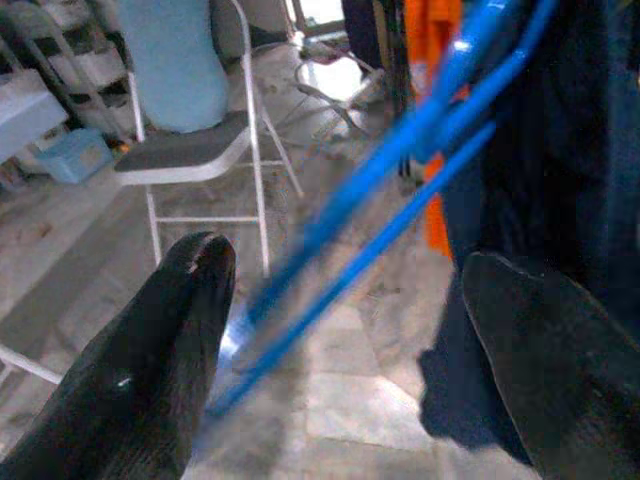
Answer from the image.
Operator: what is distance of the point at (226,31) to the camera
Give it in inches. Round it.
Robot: Approximately 43 inches.
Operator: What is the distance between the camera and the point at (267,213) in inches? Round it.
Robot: Approximately 58 inches.
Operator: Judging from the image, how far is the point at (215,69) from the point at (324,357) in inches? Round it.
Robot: Approximately 32 inches.
